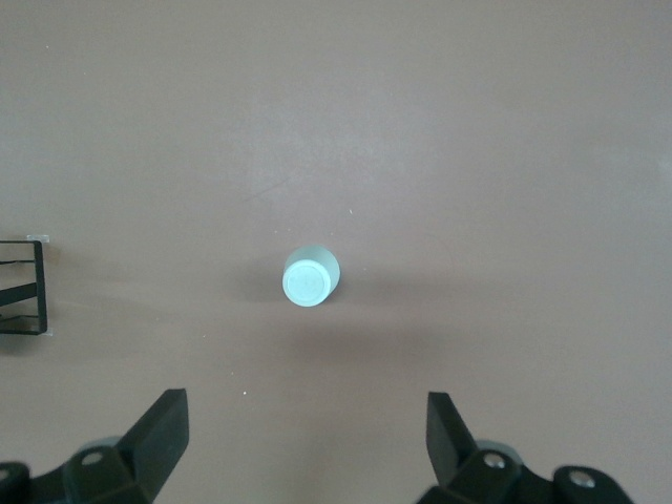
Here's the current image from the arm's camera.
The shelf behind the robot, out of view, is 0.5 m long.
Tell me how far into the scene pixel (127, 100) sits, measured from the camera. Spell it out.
Fifty-four centimetres
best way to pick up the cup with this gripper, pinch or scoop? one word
Pinch
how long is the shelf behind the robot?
0.5 m long
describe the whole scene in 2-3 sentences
A pale mint cup sits near the middle of a plain greyish-beige surface. A black frame-like rack is partly visible at the left edge, with bits of clear tape by it. Two black gripper fingers come in from the bottom corners.
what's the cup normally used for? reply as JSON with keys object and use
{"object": "cup", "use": "holding drinks"}
